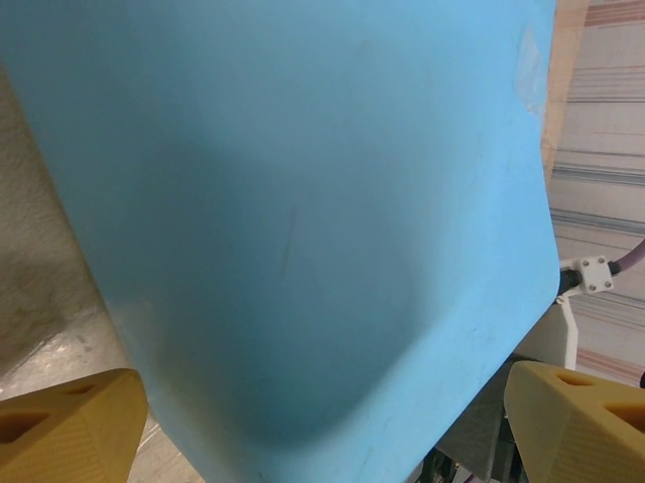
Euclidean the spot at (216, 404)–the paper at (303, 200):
4.3 centimeters
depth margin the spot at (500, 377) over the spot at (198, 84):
13.2 centimeters
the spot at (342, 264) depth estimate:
7.7 centimeters
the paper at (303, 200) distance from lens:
7.1 centimeters
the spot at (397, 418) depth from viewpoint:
9.2 centimeters
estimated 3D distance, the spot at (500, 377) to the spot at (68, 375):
18.5 centimeters
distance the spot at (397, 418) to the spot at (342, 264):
4.2 centimeters
